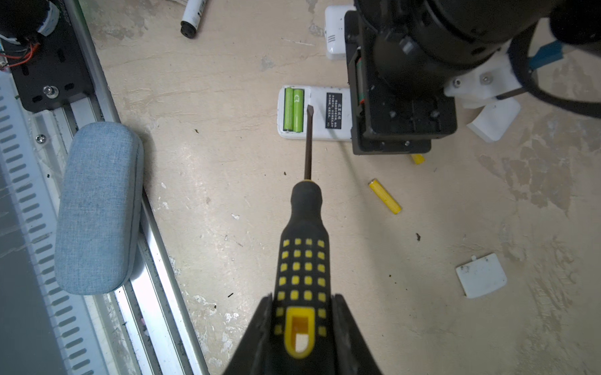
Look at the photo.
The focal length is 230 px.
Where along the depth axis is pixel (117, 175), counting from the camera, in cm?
22cm
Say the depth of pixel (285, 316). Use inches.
3in
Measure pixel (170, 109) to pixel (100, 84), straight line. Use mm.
84mm
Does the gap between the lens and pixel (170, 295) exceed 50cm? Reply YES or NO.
NO
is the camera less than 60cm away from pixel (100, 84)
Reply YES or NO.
YES
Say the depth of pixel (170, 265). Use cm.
25cm
